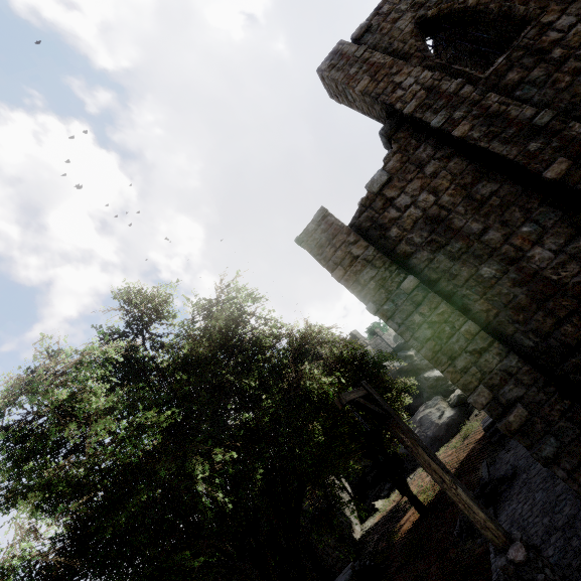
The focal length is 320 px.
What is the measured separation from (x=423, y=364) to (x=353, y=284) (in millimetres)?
32394

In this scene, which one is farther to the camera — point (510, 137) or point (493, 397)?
point (510, 137)

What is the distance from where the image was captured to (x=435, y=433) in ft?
97.7

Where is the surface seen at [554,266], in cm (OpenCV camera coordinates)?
(565, -52, 668)

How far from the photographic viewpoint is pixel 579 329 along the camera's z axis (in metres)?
6.29

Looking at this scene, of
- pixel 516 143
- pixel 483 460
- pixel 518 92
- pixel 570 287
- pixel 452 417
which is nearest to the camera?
pixel 570 287

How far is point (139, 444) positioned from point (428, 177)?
29.9 ft

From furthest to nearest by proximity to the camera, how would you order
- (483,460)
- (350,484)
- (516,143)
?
(350,484) → (483,460) → (516,143)

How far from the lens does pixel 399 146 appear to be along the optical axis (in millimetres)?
8992

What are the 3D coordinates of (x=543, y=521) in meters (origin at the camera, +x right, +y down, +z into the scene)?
(6.44, 5.85, 8.15)

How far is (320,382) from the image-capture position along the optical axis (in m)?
9.85

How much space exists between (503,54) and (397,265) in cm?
632

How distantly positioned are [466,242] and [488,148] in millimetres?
2289

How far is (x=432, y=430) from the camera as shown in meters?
30.2

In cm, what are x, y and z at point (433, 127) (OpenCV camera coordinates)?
(380, -433, 828)

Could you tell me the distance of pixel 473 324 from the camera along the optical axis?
6.90 metres

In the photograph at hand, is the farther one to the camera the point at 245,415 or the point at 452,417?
the point at 452,417

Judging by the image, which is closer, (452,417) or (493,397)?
(493,397)

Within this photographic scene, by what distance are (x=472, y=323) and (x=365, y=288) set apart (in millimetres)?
2594

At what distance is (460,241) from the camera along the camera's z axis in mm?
7682

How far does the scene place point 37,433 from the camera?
7.33 meters

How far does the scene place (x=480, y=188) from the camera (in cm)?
768

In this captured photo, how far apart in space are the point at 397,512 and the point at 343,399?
2192cm
